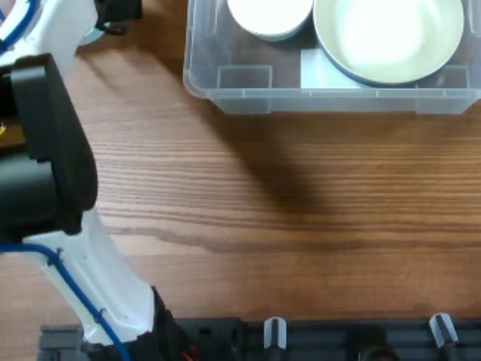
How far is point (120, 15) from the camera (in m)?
0.860
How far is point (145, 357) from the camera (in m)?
0.690
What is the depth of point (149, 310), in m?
0.686
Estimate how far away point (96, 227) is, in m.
0.597
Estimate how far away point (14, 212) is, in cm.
50.4
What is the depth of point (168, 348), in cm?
71.2
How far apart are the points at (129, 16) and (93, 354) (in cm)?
40.8
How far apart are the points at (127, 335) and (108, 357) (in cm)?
4.1
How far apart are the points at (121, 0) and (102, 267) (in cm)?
38.2
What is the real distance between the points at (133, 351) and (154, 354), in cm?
2.2
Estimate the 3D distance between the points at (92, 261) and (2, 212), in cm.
10.1
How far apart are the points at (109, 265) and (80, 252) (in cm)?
6.1
